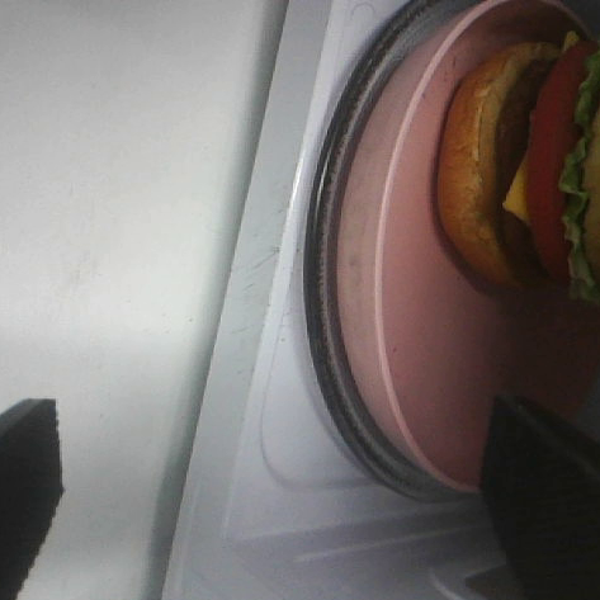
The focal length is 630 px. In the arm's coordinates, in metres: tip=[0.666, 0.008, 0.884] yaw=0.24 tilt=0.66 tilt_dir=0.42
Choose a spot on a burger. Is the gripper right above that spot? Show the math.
Burger: at (558, 174)
Spot straight below the gripper: (29, 289)
Gap right in the picture ~ 0.145 m
Gap up in the picture ~ 0.043 m
Picture right, in the arm's axes = (cos(yaw), sin(yaw)) = (cos(0.24), sin(0.24)) = (0.971, 0.238)
Picture up, in the arm's axes = (-sin(yaw), cos(yaw)) = (-0.238, 0.971)
Move = gap right * picture right + gap up * picture up = 0.145 * (0.971, 0.238) + 0.043 * (-0.238, 0.971) = (0.131, 0.076) m
New position = tip + move = (0.666, 0.008) + (0.131, 0.076) = (0.797, 0.084) m
Length of the move = sqrt(0.131**2 + 0.076**2) = 0.151 m
Lined up (within 0.02 m)? 0.151 >= 0.02, so no
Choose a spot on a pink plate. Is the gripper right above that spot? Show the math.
Pink plate: at (438, 341)
Spot straight below the gripper: (29, 289)
Gap right in the picture ~ 0.154 m
Gap up in the picture ~ -0.035 m
Picture right, in the arm's axes = (cos(yaw), sin(yaw)) = (cos(0.24), sin(0.24)) = (0.971, 0.238)
Picture up, in the arm's axes = (-sin(yaw), cos(yaw)) = (-0.238, 0.971)
Move = gap right * picture right + gap up * picture up = 0.154 * (0.971, 0.238) + (-0.035) * (-0.238, 0.971) = (0.158, 0.003) m
New position = tip + move = (0.666, 0.008) + (0.158, 0.003) = (0.824, 0.011) m
Length of the move = sqrt(0.158**2 + 0.003**2) = 0.158 m
Lined up (within 0.02 m)? 0.158 >= 0.02, so no
